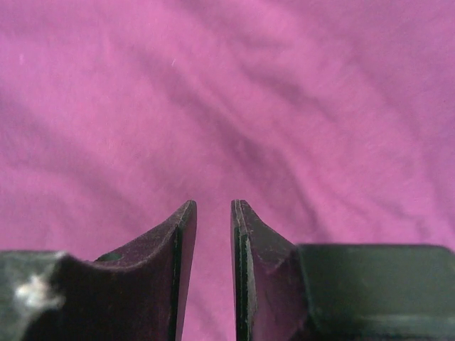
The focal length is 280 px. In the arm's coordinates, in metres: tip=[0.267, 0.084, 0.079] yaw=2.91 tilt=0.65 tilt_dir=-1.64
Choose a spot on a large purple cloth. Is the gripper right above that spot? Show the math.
Large purple cloth: at (307, 109)
Spot straight below the gripper: (225, 175)
Offset right in the image ≈ 0.057 m
Offset up in the image ≈ 0.049 m
Image right, in the arm's axes = (cos(yaw), sin(yaw)) = (cos(2.91), sin(2.91)) = (-0.973, 0.230)
Image up, in the arm's axes = (-sin(yaw), cos(yaw)) = (-0.230, -0.973)
Move = offset right * image right + offset up * image up = 0.057 * (-0.973, 0.230) + 0.049 * (-0.230, -0.973) = (-0.067, -0.035) m
Target = tip + move = (0.267, 0.084) + (-0.067, -0.035) = (0.200, 0.049) m
Length of the move = sqrt((-0.067)^2 + (-0.035)^2) = 0.076 m
Lined up (within 0.02 m)? 0.076 >= 0.02, so no
